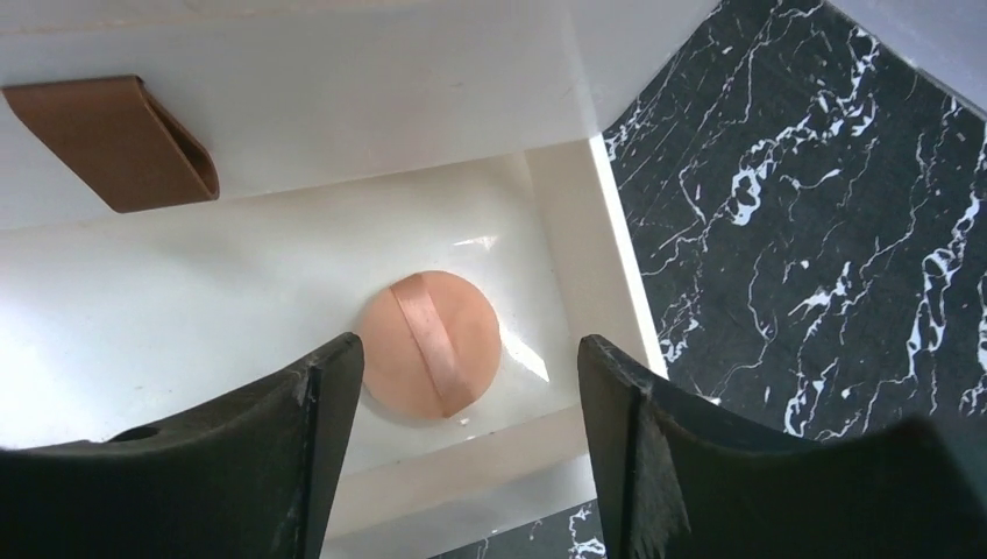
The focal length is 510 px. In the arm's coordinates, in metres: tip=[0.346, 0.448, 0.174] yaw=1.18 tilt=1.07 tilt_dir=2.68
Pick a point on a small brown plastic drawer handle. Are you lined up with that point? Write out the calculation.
Small brown plastic drawer handle: pixel (100, 122)
Going straight down, the gripper lands at: (456, 354)
Error right in the image ≈ -0.070 m
Error up in the image ≈ 0.033 m
Image right, in the arm's axes = (cos(yaw), sin(yaw)) = (cos(1.18), sin(1.18)) = (0.381, 0.925)
Image up, in the arm's axes = (-sin(yaw), cos(yaw)) = (-0.925, 0.381)
Move = error right × image right + error up × image up = -0.070 × (0.381, 0.925) + 0.033 × (-0.925, 0.381) = (-0.057, -0.052) m
Target = tip + move = (0.346, 0.448) + (-0.057, -0.052) = (0.289, 0.396) m
Distance to move = √((-0.057)² + (-0.052)²) = 0.077 m
Lined up (within 0.02 m)? 0.077 ≥ 0.02, so no
